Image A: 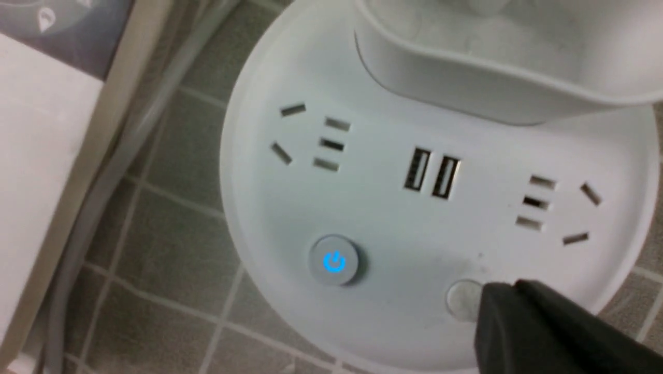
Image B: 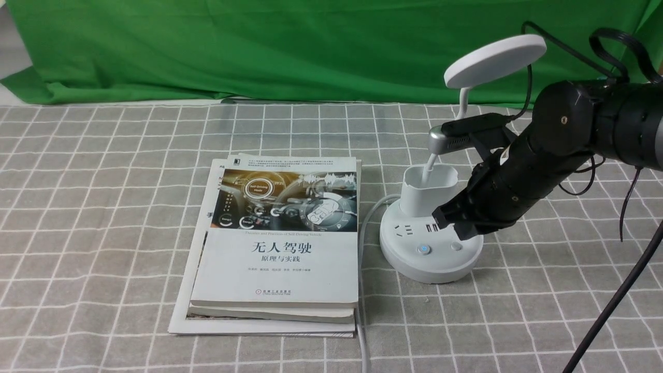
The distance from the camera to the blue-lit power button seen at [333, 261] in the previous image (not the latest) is 15 cm.
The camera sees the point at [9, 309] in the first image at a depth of 16 cm.
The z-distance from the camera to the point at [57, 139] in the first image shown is 15 cm.
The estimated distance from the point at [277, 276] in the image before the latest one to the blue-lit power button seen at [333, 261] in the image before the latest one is 2 cm.
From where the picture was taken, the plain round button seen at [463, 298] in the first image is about 15 cm away.
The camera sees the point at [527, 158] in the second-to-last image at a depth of 15 cm.
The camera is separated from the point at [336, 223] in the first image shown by 15 cm.
